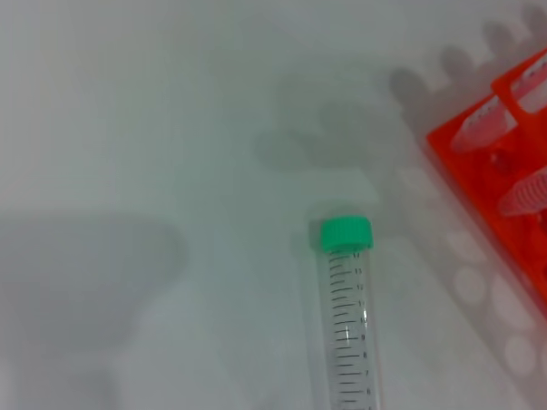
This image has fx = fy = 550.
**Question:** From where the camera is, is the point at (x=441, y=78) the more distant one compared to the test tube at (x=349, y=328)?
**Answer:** yes

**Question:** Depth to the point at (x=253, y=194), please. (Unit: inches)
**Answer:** 8.8 in

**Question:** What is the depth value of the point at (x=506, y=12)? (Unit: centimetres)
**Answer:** 31.0 cm

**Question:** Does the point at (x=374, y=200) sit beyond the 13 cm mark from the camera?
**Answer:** yes

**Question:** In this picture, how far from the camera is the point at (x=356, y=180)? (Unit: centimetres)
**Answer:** 24.3 cm

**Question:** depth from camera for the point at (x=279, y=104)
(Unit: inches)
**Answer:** 9.6 in

